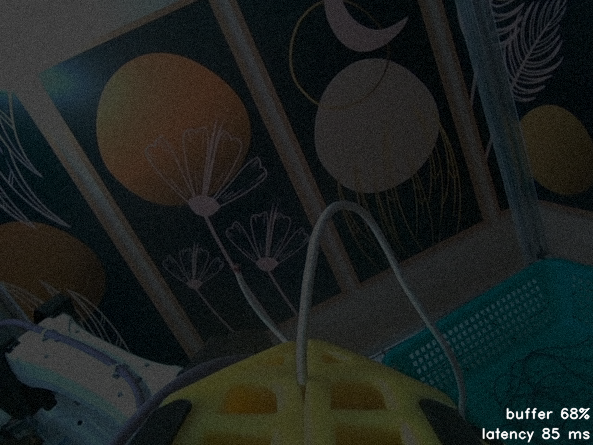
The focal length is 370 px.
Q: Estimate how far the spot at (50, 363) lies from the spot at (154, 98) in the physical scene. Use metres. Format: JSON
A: {"answer_m": 0.449}
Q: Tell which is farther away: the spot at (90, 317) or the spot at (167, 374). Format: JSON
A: {"answer": "spot at (90, 317)"}
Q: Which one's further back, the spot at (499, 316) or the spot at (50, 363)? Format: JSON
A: {"answer": "spot at (499, 316)"}
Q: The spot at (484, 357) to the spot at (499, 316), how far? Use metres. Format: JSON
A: {"answer_m": 0.072}
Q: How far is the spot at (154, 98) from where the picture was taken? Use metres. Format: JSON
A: {"answer_m": 0.626}
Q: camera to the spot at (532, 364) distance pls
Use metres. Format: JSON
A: {"answer_m": 0.561}
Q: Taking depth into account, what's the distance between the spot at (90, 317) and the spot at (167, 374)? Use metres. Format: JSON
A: {"answer_m": 0.459}
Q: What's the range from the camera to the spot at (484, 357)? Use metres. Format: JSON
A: {"answer_m": 0.595}
